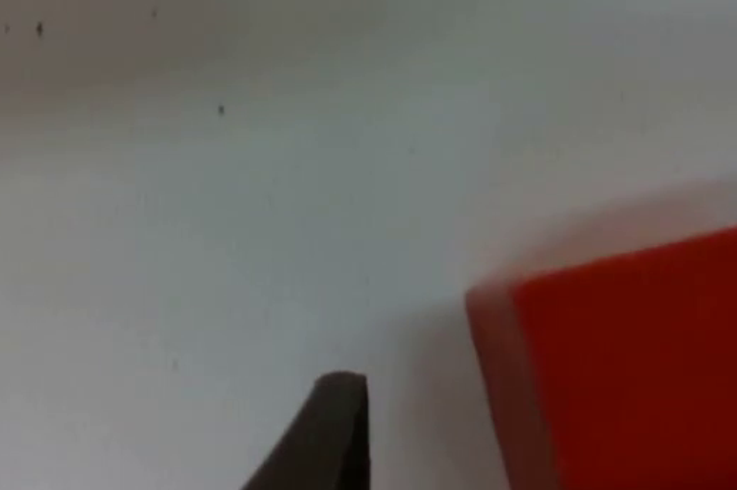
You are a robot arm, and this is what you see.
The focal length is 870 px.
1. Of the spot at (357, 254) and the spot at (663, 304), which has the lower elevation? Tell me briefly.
The spot at (357, 254) is lower.
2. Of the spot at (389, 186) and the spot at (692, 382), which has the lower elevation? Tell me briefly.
It's the spot at (389, 186).
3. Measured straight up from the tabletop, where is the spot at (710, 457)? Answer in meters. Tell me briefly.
Its height is 0.050 m.
